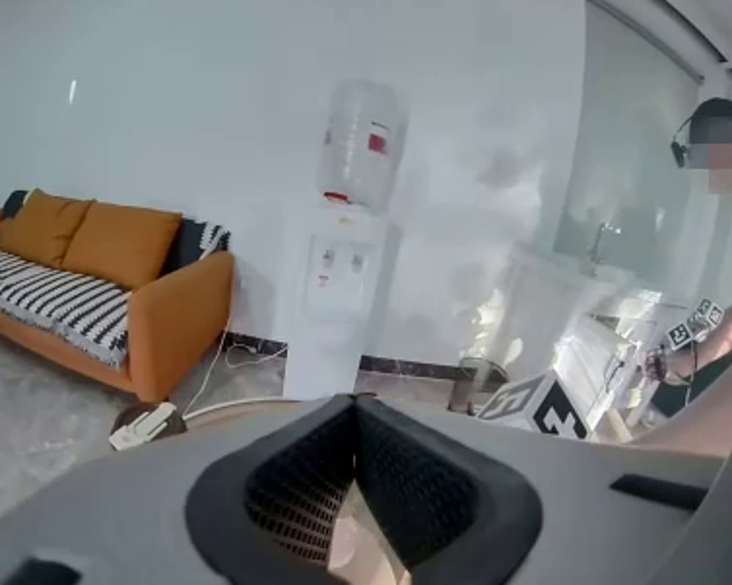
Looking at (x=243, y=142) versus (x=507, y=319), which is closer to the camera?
(x=243, y=142)

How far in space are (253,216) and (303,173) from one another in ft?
1.036

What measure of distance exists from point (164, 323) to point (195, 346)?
28.1 cm

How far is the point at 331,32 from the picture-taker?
1004 millimetres

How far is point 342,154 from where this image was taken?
99.3cm

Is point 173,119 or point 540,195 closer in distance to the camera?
point 173,119

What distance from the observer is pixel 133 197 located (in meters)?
1.196

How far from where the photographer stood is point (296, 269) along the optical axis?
138.6 cm

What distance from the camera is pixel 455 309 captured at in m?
1.519

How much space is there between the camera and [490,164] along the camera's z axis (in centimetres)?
126.3

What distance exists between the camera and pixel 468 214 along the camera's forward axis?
1.344 m

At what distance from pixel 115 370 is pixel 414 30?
5.944 feet

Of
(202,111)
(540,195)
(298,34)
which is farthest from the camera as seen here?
(540,195)

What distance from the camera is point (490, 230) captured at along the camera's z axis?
1377 mm

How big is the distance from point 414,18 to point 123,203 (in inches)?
68.34

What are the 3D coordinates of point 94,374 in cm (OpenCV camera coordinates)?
(-94.2, 32.1, 79.0)

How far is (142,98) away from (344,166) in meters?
1.144

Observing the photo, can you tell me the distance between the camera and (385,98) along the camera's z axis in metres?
0.920

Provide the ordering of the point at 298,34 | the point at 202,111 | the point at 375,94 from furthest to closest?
the point at 202,111 > the point at 298,34 > the point at 375,94

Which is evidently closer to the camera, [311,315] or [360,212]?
[360,212]

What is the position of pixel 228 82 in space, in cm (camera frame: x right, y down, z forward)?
(-63.6, -95.5, 105.1)

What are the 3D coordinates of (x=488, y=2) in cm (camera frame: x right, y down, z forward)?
(63.5, -139.5, 97.0)

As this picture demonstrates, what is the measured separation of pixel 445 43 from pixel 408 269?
3.639ft
